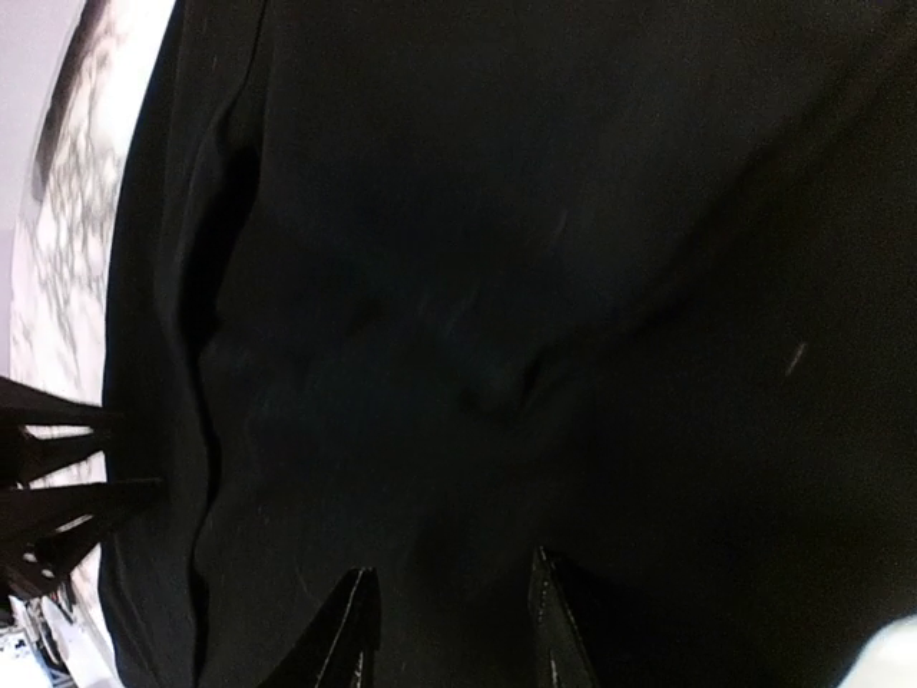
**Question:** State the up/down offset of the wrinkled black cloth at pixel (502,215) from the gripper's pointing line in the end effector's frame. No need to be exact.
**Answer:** Jog 65 mm up.

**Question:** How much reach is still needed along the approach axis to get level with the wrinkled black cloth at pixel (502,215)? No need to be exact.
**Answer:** About 48 mm.

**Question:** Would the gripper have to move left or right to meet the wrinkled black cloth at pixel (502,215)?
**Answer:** Right, I think.

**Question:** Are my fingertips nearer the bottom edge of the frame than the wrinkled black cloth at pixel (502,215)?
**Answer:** Yes.

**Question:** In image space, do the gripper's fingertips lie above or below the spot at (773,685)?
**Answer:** In the 2D image, the gripper's fingertips are above the spot at (773,685).

